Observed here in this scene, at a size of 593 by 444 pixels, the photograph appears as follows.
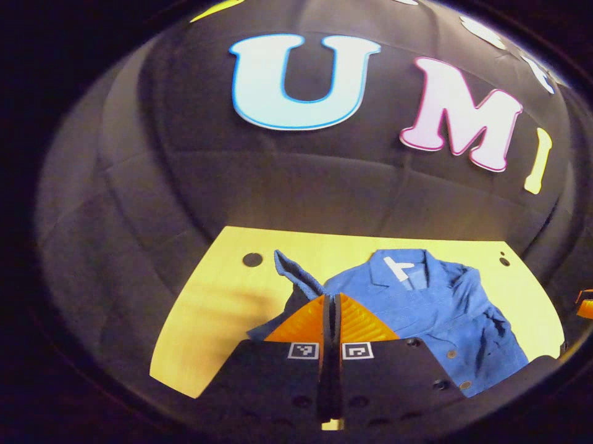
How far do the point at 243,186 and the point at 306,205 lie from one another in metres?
0.180

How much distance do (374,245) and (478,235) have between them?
42.3 cm

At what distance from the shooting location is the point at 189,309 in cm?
33.9

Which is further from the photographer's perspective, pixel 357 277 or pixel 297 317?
pixel 357 277

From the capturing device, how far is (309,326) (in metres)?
0.094

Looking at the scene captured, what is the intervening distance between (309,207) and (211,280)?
0.327 m

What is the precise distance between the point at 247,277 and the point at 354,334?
1.294 ft

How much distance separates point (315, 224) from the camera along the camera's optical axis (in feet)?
1.838

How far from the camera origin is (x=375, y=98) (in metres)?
0.314

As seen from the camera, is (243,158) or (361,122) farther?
(243,158)

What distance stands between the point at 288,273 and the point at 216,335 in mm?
267

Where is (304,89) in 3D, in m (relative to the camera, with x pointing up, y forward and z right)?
(0.316, 0.329, 0.002)

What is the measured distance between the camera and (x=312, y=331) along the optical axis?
0.089 meters

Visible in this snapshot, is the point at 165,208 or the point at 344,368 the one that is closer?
the point at 344,368

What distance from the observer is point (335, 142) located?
395mm

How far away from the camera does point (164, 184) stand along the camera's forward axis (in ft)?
1.764

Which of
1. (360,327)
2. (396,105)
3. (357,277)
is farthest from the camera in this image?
(357,277)

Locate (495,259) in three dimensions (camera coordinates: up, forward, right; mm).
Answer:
(-145, 403, 667)

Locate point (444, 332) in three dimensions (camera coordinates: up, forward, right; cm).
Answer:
(-26.8, 26.2, 29.5)

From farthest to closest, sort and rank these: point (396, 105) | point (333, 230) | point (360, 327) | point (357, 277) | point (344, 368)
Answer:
point (333, 230) > point (357, 277) > point (396, 105) > point (360, 327) > point (344, 368)

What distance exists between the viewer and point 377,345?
0.212 ft

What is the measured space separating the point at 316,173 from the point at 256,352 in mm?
436

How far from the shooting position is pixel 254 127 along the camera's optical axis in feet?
1.312
